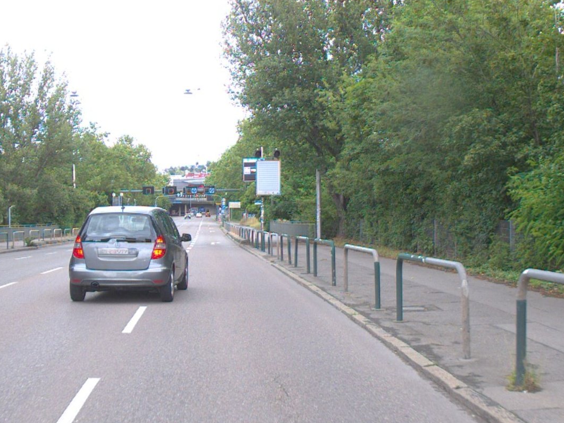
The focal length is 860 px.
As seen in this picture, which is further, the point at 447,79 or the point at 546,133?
the point at 447,79

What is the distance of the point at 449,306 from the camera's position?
13.2 m

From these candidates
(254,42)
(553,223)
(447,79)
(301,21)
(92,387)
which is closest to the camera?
(92,387)

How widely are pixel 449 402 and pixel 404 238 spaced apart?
26326 millimetres

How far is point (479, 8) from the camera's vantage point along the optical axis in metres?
22.1

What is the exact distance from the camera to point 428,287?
16682 millimetres

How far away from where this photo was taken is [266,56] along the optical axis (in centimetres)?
4663

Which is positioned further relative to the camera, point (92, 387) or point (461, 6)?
point (461, 6)

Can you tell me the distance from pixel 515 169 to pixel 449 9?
4272 mm

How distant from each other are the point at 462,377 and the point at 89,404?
3.28 m

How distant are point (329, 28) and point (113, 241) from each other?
104ft

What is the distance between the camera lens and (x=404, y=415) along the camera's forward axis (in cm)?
662

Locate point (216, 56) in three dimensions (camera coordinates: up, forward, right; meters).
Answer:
(9.26, 53.71, -4.10)

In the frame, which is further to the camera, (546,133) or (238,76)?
(238,76)

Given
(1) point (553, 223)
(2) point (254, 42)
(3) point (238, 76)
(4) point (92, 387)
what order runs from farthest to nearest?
(3) point (238, 76) → (2) point (254, 42) → (1) point (553, 223) → (4) point (92, 387)

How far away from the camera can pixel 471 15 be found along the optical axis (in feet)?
77.3

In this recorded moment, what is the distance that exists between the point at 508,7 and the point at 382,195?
14.1m

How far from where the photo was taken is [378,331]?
10.9 metres

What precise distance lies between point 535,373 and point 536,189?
12493 millimetres

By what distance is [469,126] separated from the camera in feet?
69.1

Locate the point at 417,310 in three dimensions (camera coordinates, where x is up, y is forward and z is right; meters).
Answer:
(-1.39, 12.81, 1.98)

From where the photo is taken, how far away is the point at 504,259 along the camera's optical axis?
21.8 metres

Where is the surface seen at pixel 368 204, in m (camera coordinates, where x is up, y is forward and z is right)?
(0.34, 41.06, 4.09)
